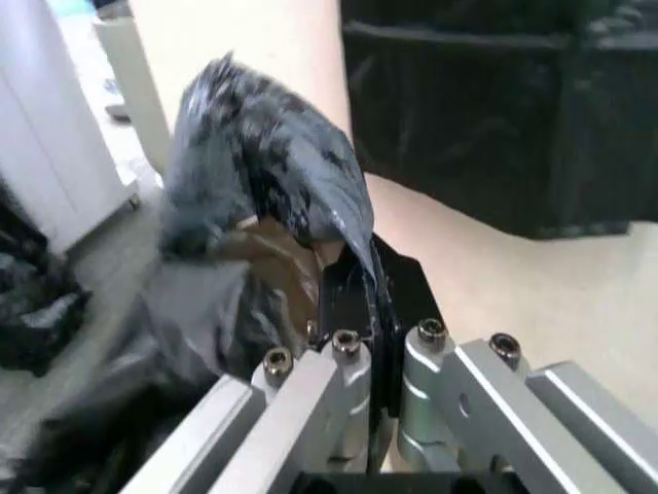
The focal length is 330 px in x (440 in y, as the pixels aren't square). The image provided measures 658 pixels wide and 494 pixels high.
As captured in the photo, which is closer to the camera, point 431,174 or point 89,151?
point 431,174

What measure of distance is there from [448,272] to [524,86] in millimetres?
227

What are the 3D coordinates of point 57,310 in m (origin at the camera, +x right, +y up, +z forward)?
(-0.654, -0.115, 0.803)

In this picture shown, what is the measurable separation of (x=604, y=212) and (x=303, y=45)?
1.139 feet

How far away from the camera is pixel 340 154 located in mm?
127

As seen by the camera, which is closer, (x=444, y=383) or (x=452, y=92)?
(x=444, y=383)

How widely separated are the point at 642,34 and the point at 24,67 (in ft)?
4.033

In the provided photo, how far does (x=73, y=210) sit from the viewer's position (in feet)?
3.367

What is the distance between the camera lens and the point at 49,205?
96.7 cm

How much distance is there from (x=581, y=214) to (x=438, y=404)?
0.280 meters

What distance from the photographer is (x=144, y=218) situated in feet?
4.000

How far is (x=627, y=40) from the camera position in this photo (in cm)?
24.4

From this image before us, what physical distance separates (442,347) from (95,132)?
50.28 inches

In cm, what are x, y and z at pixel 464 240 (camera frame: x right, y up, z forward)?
(17.9, 0.7, 43.0)

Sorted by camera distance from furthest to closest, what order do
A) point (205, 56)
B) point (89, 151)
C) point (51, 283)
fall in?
1. point (89, 151)
2. point (51, 283)
3. point (205, 56)

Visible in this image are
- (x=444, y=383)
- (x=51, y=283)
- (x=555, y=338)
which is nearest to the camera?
(x=444, y=383)

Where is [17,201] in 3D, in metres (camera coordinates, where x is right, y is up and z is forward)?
(-0.841, 0.094, 0.902)

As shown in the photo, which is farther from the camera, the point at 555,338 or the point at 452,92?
the point at 555,338

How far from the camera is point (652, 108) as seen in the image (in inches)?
10.06

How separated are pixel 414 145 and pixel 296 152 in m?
0.269

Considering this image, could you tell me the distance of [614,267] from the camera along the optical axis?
1.154ft

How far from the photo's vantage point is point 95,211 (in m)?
1.088

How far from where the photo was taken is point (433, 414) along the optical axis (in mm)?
90
